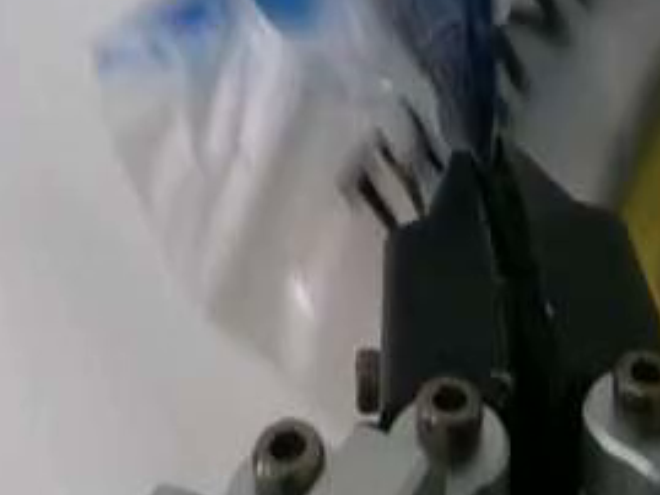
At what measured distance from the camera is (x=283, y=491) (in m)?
0.086

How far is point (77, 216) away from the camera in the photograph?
47.0 centimetres

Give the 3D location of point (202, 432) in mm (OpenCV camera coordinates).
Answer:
(-71, 78, 468)

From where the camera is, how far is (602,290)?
0.339 ft

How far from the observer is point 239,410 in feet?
1.433

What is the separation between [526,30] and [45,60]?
286 millimetres

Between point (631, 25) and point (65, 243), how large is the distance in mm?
364

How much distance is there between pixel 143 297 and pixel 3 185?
4.68 inches

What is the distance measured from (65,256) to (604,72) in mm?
358

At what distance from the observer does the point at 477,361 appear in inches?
3.79

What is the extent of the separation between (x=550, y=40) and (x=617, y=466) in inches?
6.73

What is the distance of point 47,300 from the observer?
20.68 inches

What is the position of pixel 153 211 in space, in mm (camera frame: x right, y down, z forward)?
(-90, -15, 421)

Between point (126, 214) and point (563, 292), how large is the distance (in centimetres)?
36.4

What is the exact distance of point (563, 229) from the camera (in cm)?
11.4

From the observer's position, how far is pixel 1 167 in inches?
19.78

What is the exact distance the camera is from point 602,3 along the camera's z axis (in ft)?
0.738

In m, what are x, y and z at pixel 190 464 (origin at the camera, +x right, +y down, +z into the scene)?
(-0.082, 0.096, 0.489)
